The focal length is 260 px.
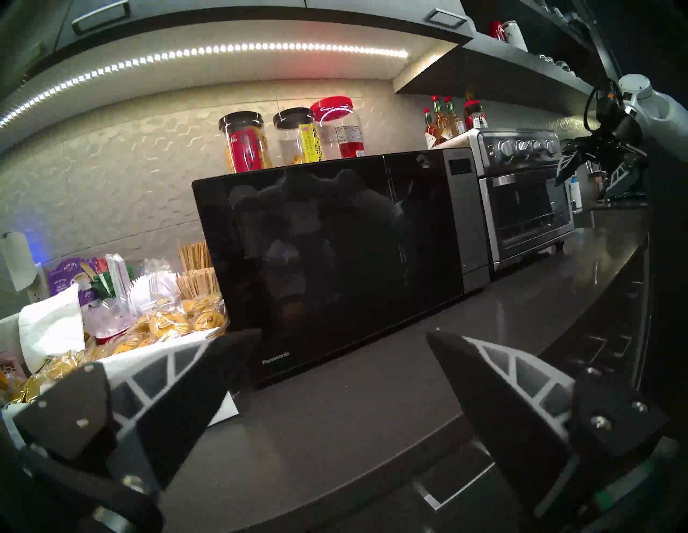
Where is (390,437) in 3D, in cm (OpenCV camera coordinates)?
(4.7, 16.9, 24.1)

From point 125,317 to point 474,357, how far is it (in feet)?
2.125

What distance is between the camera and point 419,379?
0.321m

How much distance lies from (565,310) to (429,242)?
0.254m

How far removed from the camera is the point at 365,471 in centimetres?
20.8

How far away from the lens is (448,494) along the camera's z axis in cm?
25.2

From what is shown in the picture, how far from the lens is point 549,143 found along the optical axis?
2.001 feet

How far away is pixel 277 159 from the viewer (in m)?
0.727

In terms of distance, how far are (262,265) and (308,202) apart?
0.366 ft

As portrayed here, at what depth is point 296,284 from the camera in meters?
0.377

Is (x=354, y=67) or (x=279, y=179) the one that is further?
(x=354, y=67)

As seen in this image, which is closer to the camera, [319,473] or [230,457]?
[319,473]

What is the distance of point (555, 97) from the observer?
105.7cm

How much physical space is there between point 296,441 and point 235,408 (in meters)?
0.103

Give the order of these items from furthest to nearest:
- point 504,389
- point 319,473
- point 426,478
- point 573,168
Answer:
point 573,168 > point 426,478 > point 319,473 > point 504,389

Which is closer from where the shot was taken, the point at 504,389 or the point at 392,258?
the point at 504,389

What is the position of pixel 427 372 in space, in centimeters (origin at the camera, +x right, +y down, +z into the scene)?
(11.1, 14.0, 33.0)

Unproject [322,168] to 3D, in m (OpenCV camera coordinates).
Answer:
(-0.029, -0.141, 0.377)

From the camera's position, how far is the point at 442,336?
10.1 centimetres

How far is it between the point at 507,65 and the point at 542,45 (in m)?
0.887

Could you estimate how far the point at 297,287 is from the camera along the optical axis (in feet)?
1.240

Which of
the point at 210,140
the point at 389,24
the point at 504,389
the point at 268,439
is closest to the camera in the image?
the point at 504,389

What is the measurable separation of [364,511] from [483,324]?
1.057ft
